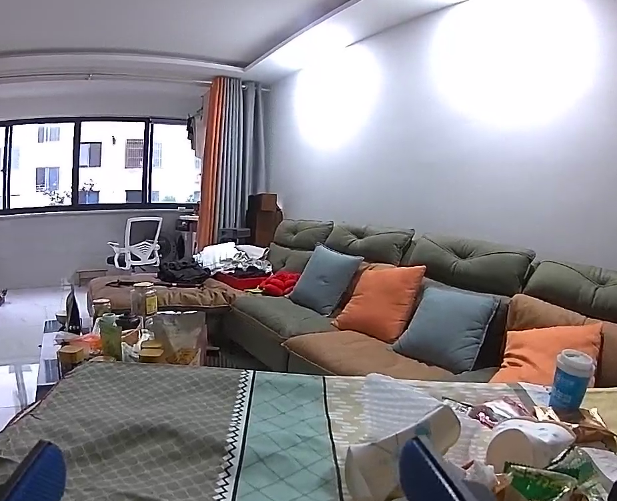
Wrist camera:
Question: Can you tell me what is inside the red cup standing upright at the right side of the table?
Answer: The cup standing upright there is blue, not red, and I can't see inside it.

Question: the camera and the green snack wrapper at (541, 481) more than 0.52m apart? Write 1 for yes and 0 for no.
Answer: 0

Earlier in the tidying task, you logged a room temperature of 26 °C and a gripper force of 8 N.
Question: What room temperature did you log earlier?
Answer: 26 °C

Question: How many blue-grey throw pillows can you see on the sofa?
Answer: Two

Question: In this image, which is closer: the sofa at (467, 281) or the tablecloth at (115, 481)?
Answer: The tablecloth

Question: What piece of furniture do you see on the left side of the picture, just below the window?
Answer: A white-framed office chair

